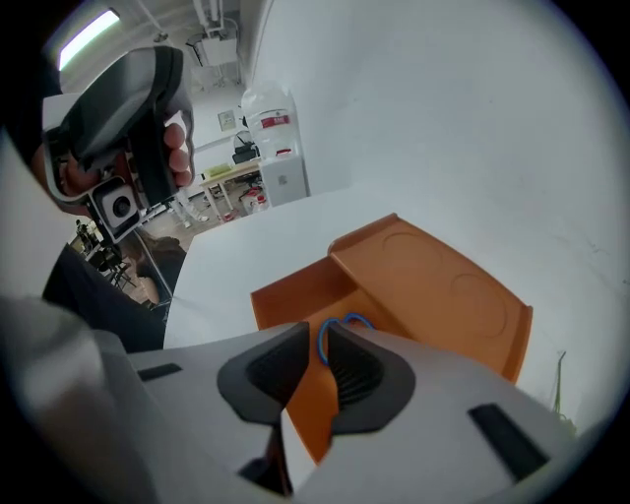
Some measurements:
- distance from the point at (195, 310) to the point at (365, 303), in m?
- About 0.287 m
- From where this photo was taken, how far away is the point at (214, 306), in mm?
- About 214 mm
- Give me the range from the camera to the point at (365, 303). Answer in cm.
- About 20.9 cm
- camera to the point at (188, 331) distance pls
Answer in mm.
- About 178 mm
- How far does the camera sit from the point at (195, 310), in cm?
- About 20.7 cm
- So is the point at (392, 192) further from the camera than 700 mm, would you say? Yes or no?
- No
